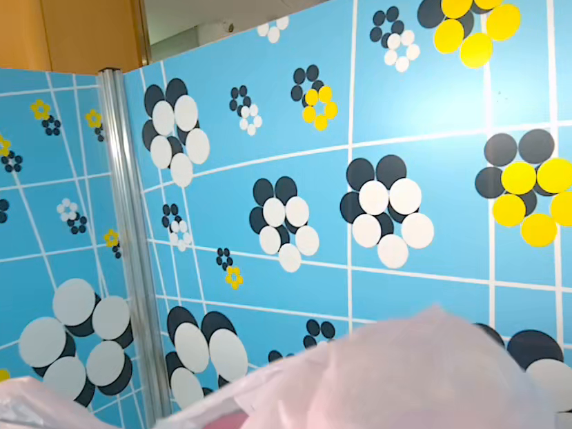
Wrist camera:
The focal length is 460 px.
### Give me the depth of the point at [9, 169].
70.3 centimetres

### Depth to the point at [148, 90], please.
78.4 centimetres

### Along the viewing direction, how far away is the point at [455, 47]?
51.3 centimetres

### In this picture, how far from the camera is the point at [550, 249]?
48.7 centimetres

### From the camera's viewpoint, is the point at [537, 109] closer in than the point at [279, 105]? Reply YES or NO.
YES

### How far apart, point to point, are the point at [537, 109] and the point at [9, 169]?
71.6 centimetres

